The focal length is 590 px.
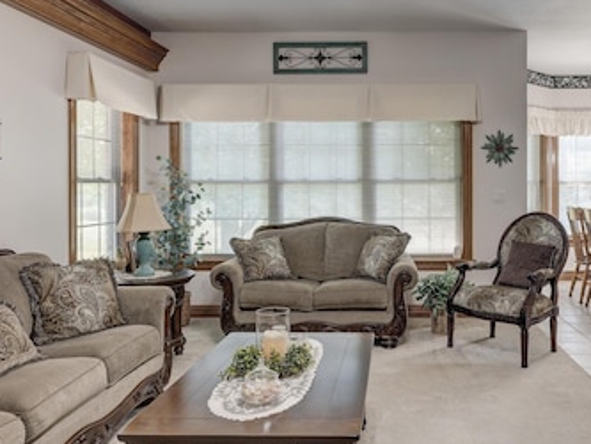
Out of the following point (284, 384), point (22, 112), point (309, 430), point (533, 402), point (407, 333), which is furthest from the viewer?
point (407, 333)

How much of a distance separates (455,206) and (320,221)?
51.1 inches

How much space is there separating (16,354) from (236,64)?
353cm

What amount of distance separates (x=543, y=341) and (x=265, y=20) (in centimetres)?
356

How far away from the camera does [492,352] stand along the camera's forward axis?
4319 mm

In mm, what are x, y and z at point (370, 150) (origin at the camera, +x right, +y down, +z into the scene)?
(717, -687, 5576)

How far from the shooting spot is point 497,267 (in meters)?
4.69

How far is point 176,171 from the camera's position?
557 centimetres

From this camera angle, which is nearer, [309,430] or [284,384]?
[309,430]

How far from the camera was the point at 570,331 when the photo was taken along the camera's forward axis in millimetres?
4890

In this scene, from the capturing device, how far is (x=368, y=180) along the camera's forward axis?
18.4 ft

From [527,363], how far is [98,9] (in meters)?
4.02

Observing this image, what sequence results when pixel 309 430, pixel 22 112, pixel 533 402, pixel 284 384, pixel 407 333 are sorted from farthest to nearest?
pixel 407 333
pixel 22 112
pixel 533 402
pixel 284 384
pixel 309 430

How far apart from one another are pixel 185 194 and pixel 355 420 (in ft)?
12.8

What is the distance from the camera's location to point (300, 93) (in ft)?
17.8

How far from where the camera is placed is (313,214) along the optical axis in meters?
5.68

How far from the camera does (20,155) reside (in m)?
4.01

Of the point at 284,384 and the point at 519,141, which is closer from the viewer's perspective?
the point at 284,384

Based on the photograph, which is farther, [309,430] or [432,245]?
[432,245]

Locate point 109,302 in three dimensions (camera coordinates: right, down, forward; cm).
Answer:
(-102, 45, 355)

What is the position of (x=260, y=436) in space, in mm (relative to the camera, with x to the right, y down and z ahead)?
(-106, 692, 1998)

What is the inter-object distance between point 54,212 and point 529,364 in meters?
3.45

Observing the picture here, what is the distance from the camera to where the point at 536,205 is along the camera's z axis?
7.28 metres
